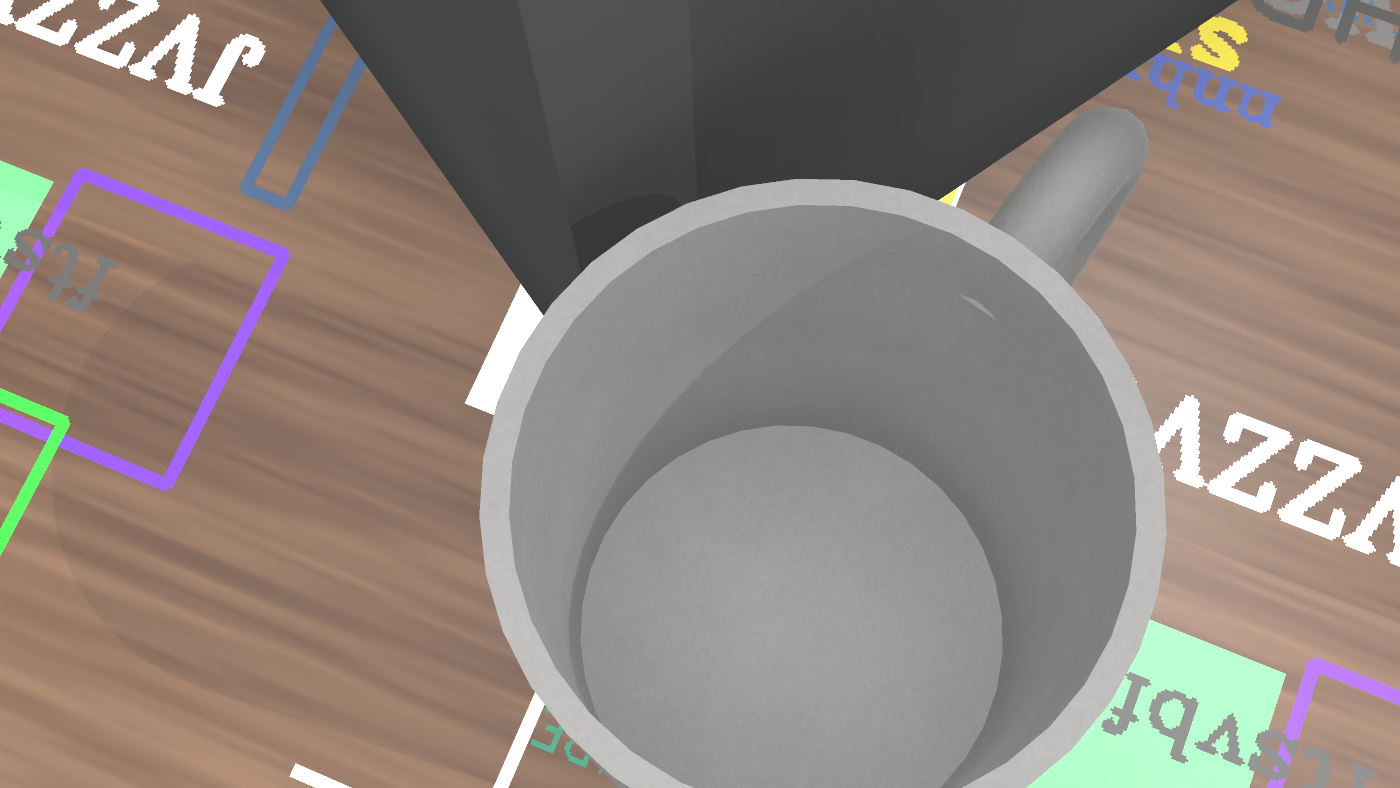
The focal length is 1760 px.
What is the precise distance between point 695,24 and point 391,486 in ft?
0.40

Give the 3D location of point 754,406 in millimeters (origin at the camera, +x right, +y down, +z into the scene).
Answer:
(8, 2, 262)

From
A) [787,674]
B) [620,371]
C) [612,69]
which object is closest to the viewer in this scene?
[612,69]

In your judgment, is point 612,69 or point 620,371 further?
point 620,371

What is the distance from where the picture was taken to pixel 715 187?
0.22m

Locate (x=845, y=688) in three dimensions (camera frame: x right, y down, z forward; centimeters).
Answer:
(2.2, 4.4, 26.3)

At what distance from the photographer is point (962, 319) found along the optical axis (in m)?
0.21

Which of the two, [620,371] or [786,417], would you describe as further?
[786,417]

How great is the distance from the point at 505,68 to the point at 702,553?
0.11 m

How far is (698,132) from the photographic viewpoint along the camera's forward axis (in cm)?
20.1

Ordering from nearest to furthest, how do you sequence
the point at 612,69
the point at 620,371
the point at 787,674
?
the point at 612,69, the point at 620,371, the point at 787,674

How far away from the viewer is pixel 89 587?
0.895ft

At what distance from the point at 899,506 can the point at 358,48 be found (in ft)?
0.38

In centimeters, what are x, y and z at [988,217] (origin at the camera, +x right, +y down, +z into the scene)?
(4.7, -2.9, 28.8)

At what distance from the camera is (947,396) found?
23.4cm

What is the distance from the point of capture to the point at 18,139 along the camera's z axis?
294mm

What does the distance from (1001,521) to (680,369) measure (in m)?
0.05

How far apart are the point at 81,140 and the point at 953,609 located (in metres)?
0.16

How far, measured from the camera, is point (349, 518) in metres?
0.28

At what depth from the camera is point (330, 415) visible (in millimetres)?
280

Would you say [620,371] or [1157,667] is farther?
[1157,667]

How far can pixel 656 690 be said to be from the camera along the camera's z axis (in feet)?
0.86

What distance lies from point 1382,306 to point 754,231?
5.37 inches
